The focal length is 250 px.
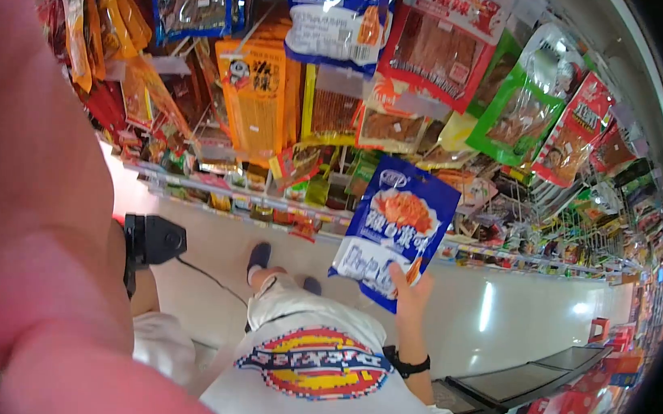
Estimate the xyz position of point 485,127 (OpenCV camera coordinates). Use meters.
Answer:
(0.242, -0.120, 0.316)

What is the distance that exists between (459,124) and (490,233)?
92.7 cm

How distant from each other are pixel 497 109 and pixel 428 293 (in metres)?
0.329

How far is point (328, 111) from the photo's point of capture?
61.2 centimetres

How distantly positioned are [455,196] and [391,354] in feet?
1.100

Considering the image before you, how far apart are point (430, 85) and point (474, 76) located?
0.076 metres

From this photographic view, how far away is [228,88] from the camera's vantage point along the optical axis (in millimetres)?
450

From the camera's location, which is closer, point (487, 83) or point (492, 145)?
point (487, 83)

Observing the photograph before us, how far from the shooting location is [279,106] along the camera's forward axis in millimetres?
482

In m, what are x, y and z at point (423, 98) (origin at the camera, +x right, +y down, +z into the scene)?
(0.140, -0.159, 0.325)

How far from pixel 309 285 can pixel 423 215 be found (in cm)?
111.9

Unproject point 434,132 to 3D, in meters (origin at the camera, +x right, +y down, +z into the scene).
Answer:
(0.268, -0.189, 0.581)

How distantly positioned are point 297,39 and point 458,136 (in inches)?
14.37

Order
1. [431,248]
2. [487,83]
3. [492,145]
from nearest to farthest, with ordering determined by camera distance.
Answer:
1. [487,83]
2. [492,145]
3. [431,248]

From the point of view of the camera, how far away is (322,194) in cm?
101.6

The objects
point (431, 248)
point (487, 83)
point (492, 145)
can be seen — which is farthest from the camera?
point (431, 248)

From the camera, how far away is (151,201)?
1.375m

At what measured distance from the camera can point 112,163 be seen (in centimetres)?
118.0

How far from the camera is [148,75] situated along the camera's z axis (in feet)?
1.369

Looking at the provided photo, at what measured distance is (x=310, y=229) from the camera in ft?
4.359

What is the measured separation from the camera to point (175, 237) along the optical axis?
137mm
